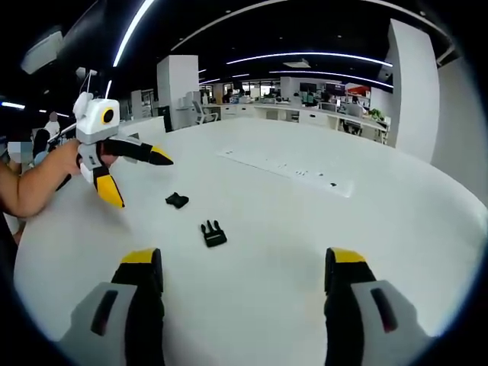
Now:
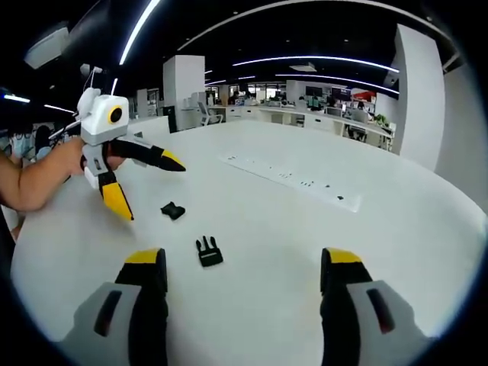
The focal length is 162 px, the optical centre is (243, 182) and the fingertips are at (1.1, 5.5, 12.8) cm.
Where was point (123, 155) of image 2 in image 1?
[115, 154]
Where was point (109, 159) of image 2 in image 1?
[102, 157]
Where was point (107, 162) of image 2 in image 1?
[101, 159]
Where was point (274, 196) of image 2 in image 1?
[270, 184]
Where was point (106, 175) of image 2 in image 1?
[100, 169]
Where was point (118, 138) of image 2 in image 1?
[110, 137]
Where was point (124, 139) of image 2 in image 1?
[116, 138]
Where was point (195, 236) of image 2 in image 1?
[200, 221]
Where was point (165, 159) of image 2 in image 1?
[155, 155]
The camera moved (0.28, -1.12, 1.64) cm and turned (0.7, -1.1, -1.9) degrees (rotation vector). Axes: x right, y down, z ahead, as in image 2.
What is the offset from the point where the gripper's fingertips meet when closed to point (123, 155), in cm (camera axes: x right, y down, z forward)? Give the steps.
Match in image 1: (115, 154)
Lens distortion: too large to triangulate
Depth ≈ 19.9 cm
Right of the camera ≈ -18.6 cm
Down from the camera ≈ -4.1 cm
Offset = (right, down, depth) - fingertips = (-18.6, -4.1, 19.9) - (1.1, 5.5, 12.8) = (-19.7, -9.6, 7.1) cm
Between the fingers? no
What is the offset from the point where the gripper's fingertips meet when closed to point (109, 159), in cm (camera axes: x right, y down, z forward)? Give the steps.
Match in image 1: (102, 157)
Lens distortion: too large to triangulate
Depth ≈ 18.3 cm
Right of the camera ≈ -20.6 cm
Down from the camera ≈ -3.5 cm
Offset = (right, down, depth) - fingertips = (-20.6, -3.5, 18.3) - (1.1, 5.5, 12.8) = (-21.7, -9.0, 5.5) cm
Between the fingers? no
